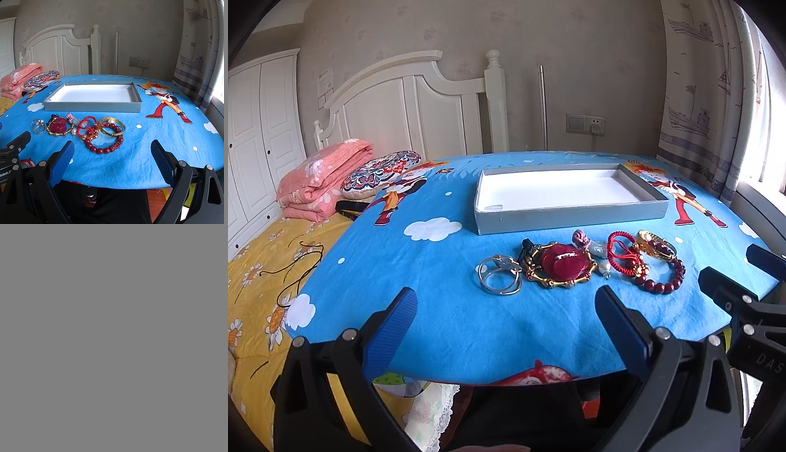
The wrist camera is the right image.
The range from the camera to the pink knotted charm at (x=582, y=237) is 21.5 centimetres.
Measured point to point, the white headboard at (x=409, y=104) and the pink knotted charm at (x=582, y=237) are 108.5 centimetres apart.
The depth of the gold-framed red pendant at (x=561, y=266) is 19.2 centimetres.
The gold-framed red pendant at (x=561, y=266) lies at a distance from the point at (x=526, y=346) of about 7.9 centimetres.
